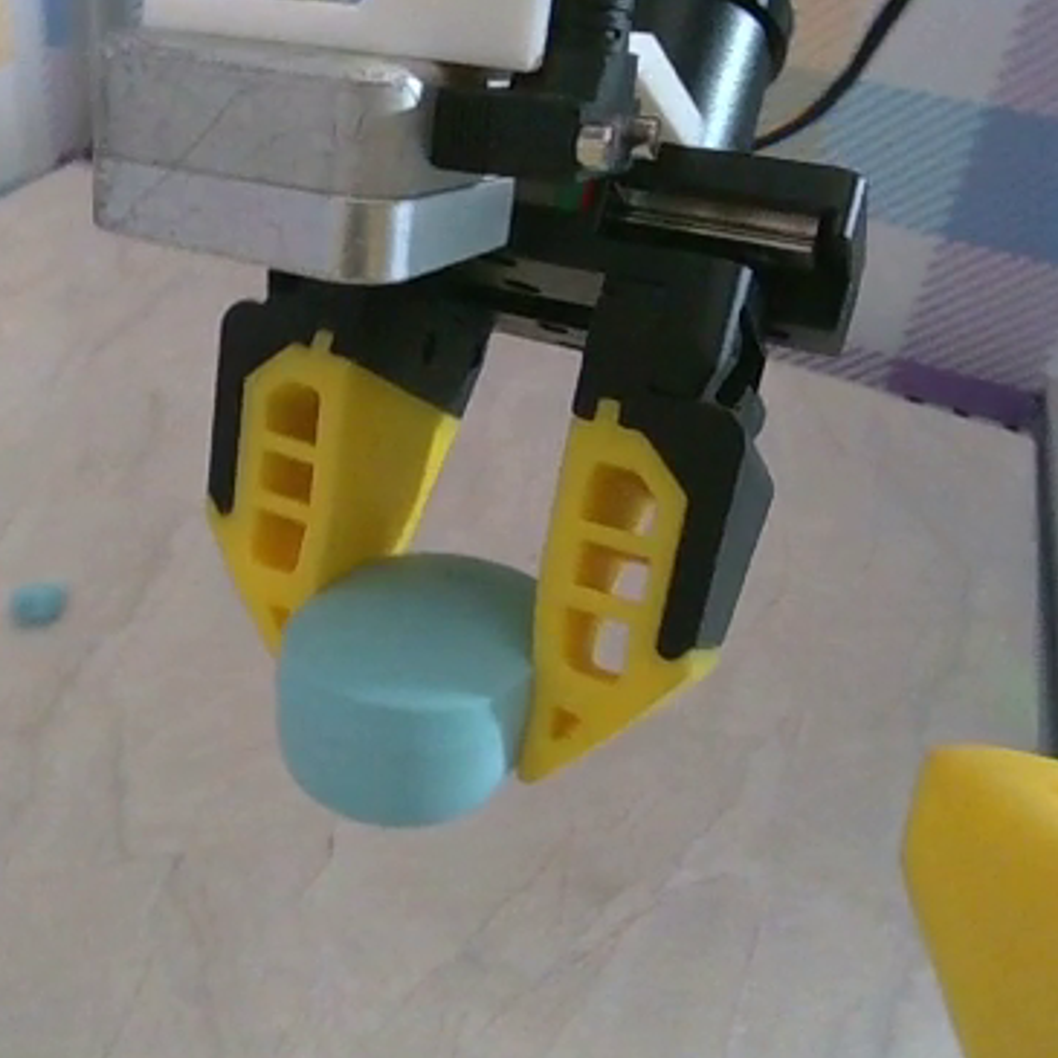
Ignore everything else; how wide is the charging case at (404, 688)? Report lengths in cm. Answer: roughly 3.8 cm
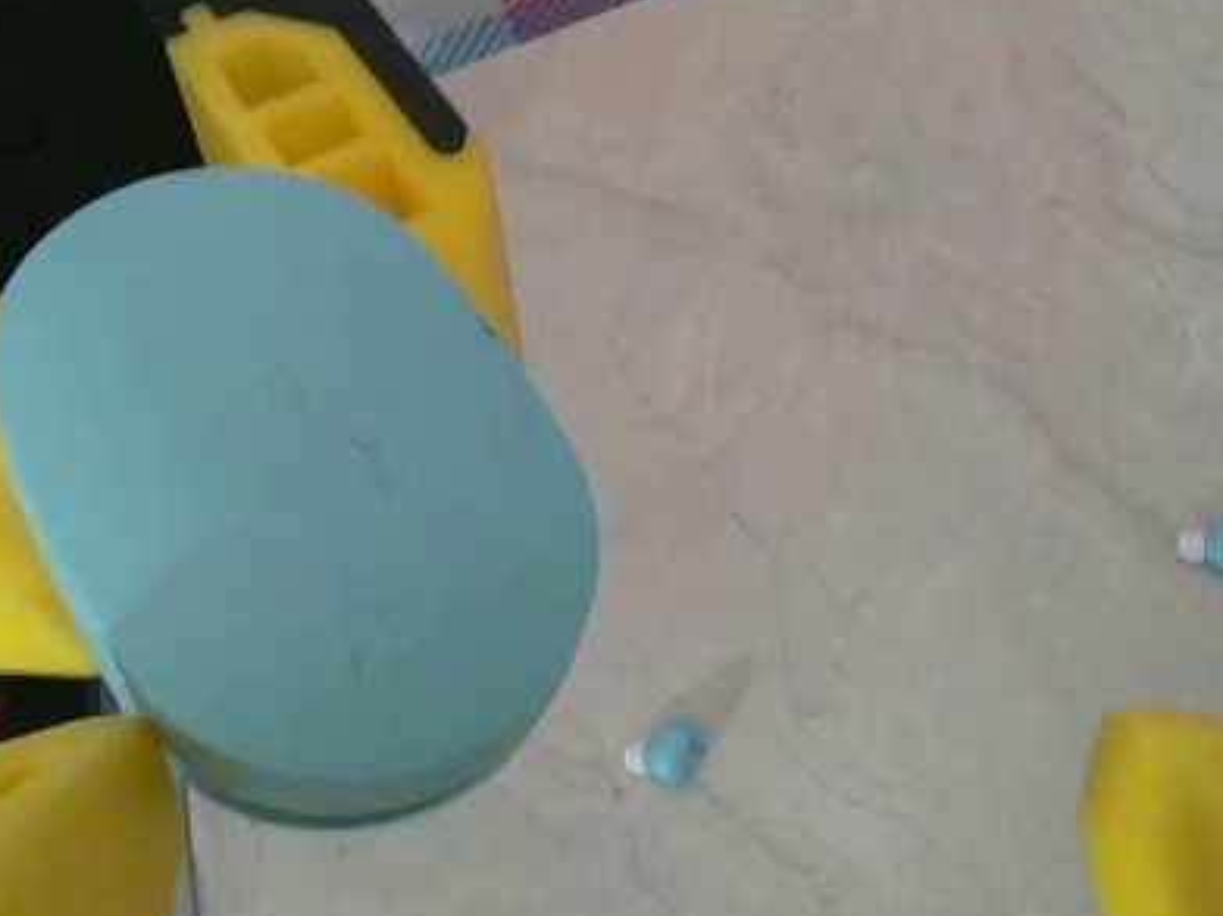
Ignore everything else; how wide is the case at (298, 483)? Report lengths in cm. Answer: roughly 4.0 cm
